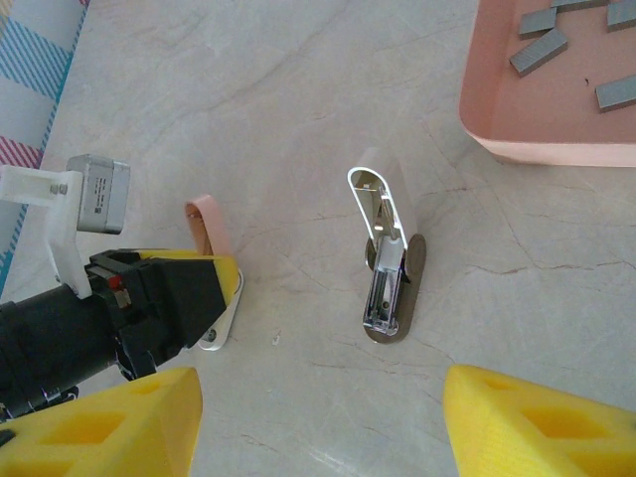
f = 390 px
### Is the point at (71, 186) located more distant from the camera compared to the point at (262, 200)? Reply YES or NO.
NO

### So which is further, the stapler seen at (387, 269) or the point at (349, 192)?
the point at (349, 192)

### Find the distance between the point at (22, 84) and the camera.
~611 millimetres

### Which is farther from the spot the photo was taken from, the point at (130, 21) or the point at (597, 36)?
the point at (130, 21)

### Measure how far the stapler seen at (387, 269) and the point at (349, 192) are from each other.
~71 millimetres

